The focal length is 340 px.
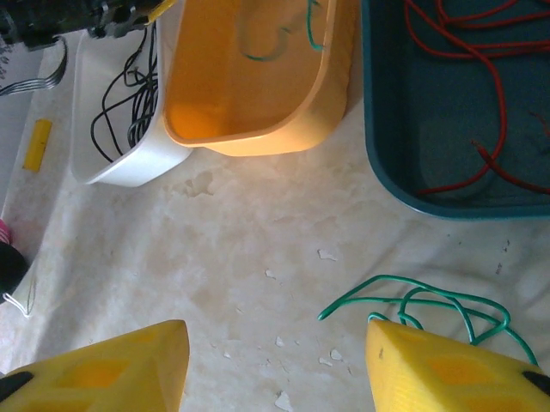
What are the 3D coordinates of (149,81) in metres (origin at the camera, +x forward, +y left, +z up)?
(0.424, 0.158, 0.161)

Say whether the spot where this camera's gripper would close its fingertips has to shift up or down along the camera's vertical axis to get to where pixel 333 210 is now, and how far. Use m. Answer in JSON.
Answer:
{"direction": "up", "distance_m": 0.035}

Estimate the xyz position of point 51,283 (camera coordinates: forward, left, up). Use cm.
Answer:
(47.4, 31.7, -10.5)

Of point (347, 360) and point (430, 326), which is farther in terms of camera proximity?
point (347, 360)

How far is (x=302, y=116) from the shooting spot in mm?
223

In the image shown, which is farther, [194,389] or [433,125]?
[194,389]

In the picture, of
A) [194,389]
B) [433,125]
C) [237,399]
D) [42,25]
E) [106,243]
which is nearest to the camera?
[42,25]

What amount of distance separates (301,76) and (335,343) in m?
0.23

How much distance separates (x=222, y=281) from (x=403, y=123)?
20.2cm

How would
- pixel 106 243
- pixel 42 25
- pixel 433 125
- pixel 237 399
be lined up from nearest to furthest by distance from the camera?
pixel 42 25, pixel 433 125, pixel 237 399, pixel 106 243

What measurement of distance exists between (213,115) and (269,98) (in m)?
0.06

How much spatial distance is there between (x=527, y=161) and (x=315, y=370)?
0.640 feet

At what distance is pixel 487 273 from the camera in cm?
20.2

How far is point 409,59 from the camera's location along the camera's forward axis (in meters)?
0.25

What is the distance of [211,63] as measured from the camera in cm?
34.1

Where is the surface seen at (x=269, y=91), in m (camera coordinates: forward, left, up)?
(0.323, 0.005, 0.113)

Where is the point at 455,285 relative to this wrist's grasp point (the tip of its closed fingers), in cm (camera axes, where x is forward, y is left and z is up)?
(11.6, -11.2, -1.2)

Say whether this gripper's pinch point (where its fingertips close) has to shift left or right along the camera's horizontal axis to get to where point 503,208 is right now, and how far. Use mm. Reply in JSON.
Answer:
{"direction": "right", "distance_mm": 101}

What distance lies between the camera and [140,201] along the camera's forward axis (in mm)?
402

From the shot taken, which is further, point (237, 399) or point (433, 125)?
point (237, 399)

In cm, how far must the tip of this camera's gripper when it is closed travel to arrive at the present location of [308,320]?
17.3

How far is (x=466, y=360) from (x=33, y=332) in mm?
570

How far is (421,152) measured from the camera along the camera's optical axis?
233mm

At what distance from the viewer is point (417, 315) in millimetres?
218

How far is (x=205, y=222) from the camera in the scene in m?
0.34

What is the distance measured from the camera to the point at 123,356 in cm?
7.0

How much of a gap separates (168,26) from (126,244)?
0.803 feet
